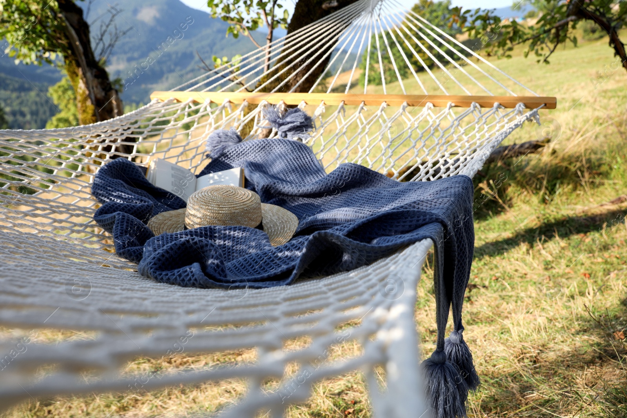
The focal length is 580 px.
<question>Need depth of the wooden spreader bar from the camera.
A) 4.40 metres B) 1.77 metres C) 2.79 metres</question>
<answer>B)</answer>
<question>Need depth of the blue tassel at [461, 358] from the camera.
A) 0.56 metres B) 1.18 metres C) 0.27 metres D) 2.49 metres</question>
<answer>B)</answer>
<question>Need depth of the woven hat crown from the camera.
A) 1.27 metres B) 0.87 metres</question>
<answer>A)</answer>
<question>Need depth of the straw hat at [228, 214] from the camera.
A) 2.78 metres B) 0.58 metres C) 1.26 metres</question>
<answer>C)</answer>
<question>Need depth of the open book from the camera.
A) 0.84 metres B) 1.59 metres C) 0.44 metres D) 3.03 metres</question>
<answer>B)</answer>
